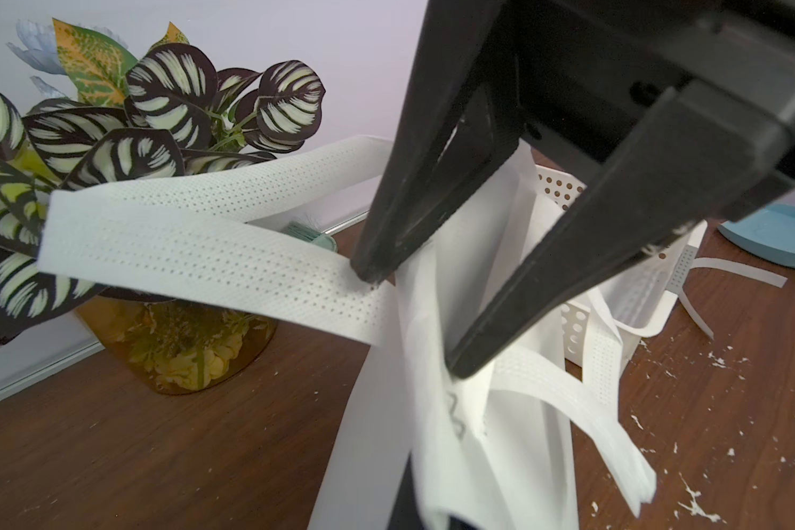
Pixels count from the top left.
how far till the fingertips are even with the perforated strap handle @ (195, 250)
I need it in inches.
=> Roughly 0.8 inches
Say the move that gets the fingers lined up with the perforated strap handle @ (195, 250). I need it in inches.
=> 2.6 inches left, 1.7 inches up
